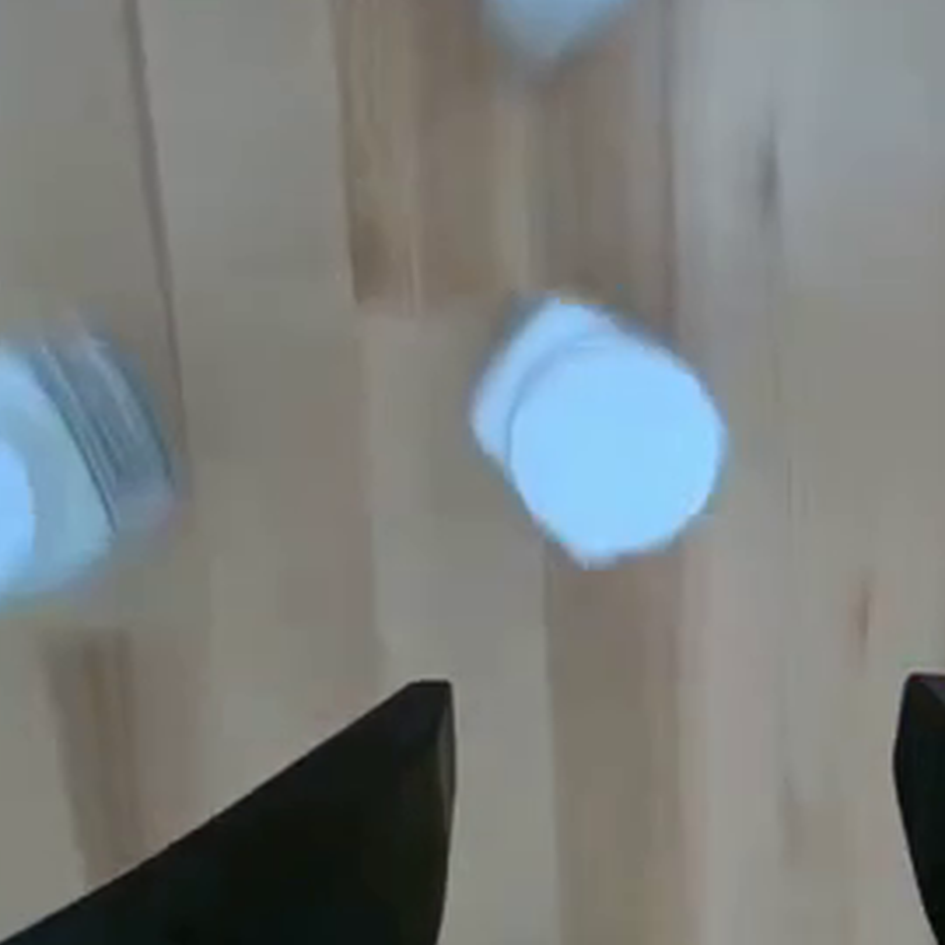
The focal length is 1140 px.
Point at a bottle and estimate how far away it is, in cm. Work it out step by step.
Location: (614, 456)
Opposite edges: (499, 355), (698, 515)
Size in pixels = √((698 - 499)² + (515 - 355)²) = 255 px
Real size ≈ 5.1 cm
Distance = focal length × real size / size in pixels = 1140 × 5.1 / 255 = 22.8 cm
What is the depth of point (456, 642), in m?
0.304
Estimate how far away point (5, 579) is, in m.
0.206
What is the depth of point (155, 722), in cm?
30.3
